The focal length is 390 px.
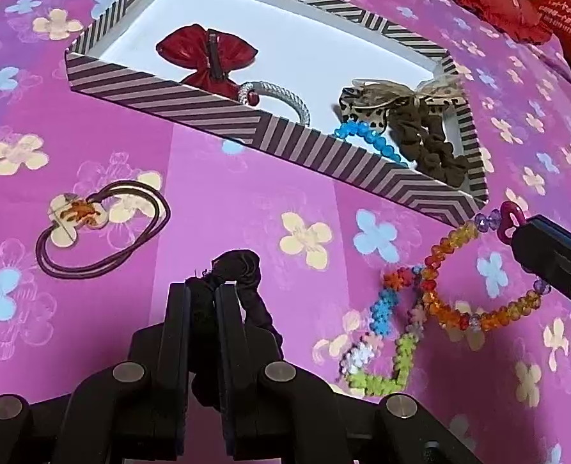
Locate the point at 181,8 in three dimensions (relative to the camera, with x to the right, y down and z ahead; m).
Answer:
(-0.095, -0.225, 0.341)

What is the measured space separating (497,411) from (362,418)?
0.737 ft

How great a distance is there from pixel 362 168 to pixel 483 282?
0.135m

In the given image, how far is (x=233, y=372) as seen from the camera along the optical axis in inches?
3.23

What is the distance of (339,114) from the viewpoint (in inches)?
12.63

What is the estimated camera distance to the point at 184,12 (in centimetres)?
33.8

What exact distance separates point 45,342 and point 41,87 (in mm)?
198

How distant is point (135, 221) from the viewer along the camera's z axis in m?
0.218

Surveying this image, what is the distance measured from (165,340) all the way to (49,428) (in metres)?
0.036

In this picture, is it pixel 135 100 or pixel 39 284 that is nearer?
pixel 39 284

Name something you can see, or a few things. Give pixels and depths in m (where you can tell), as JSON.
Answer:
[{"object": "red bow", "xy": [207, 54], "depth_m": 0.287}, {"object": "brown scrunchie", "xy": [422, 137], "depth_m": 0.329}, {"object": "striped box", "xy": [268, 134], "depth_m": 0.256}, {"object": "blue bead bracelet", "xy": [366, 134]}, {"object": "beaded necklace", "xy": [447, 290]}, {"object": "brown hair tie", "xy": [101, 226]}]

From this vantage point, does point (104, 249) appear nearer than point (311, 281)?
Yes

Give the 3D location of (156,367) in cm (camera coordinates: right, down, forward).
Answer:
(-2.8, 3.1, 8.2)

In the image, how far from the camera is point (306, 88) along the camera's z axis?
325 millimetres

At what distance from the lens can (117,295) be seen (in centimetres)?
19.3

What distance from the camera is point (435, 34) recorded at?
0.509 m

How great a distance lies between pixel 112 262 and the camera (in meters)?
0.201

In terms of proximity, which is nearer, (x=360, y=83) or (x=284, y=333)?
(x=284, y=333)
